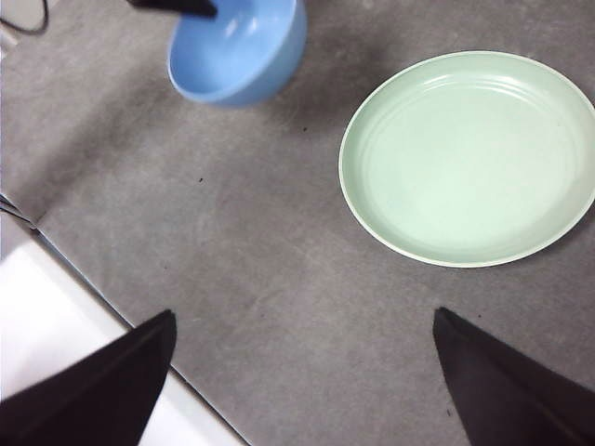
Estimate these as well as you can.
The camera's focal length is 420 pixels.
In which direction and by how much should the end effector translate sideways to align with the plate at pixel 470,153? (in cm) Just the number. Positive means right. 14
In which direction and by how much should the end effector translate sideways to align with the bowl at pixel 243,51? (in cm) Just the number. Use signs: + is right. -6
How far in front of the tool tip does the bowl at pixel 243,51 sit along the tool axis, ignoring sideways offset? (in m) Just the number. 0.35
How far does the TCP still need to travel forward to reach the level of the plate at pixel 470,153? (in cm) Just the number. 25
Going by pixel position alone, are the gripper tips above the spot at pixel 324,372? yes
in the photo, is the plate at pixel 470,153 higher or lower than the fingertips higher
